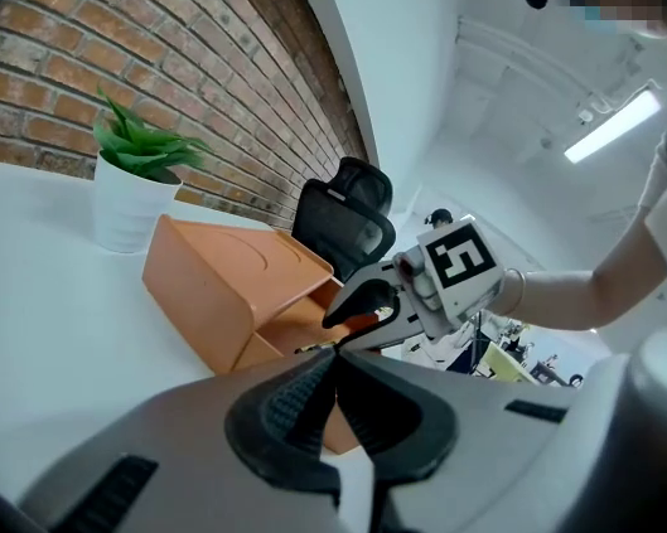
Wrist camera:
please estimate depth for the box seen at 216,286 Roughly 13.1 cm
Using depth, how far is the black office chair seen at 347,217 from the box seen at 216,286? Roughly 62.2 cm
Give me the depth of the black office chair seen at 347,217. Roughly 70.2 cm
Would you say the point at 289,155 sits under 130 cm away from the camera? Yes
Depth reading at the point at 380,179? Roughly 66.2 cm
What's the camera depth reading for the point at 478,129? Roughly 193.4 cm
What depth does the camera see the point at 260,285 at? Roughly 17.5 cm
